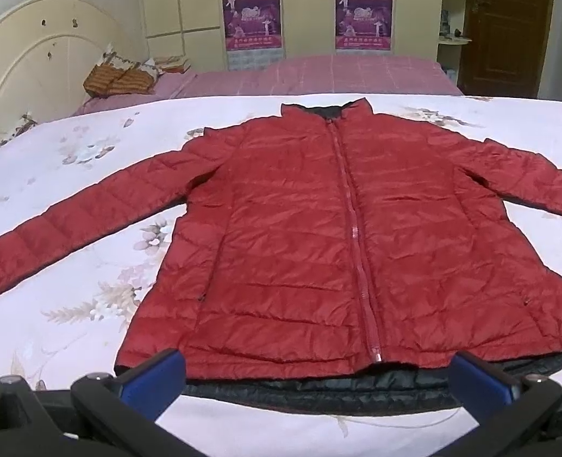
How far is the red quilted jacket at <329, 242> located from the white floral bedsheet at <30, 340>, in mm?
356mm

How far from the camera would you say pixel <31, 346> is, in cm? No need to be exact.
36cm

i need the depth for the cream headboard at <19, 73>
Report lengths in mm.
1265mm

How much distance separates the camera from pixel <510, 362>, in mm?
304mm

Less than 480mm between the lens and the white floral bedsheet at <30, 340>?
yes

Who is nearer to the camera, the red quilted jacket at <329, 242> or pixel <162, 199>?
the red quilted jacket at <329, 242>

